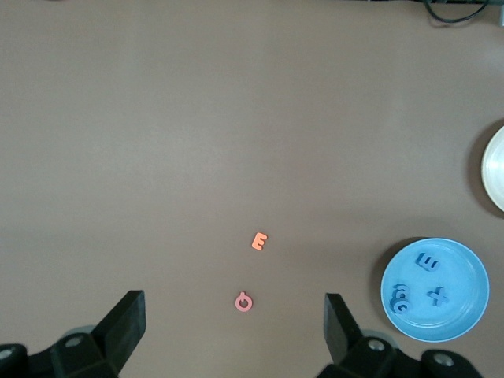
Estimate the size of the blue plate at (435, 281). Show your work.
Actual size ~ 19.8 cm
Edges: (397, 327), (473, 252)
Apparent size = sqrt((473 - 397)**2 + (327 - 252)**2) = 107 px
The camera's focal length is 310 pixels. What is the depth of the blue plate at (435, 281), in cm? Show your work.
Distance from the camera = focal length * actual size / apparent size = 310 * 19.8 / 107 = 57.4 cm
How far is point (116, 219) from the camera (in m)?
0.61
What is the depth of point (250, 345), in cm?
60.7
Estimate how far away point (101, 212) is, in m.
0.61
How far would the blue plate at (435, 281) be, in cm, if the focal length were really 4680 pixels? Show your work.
Distance from the camera = focal length * actual size / apparent size = 4680 * 19.8 / 107 = 866.0 cm
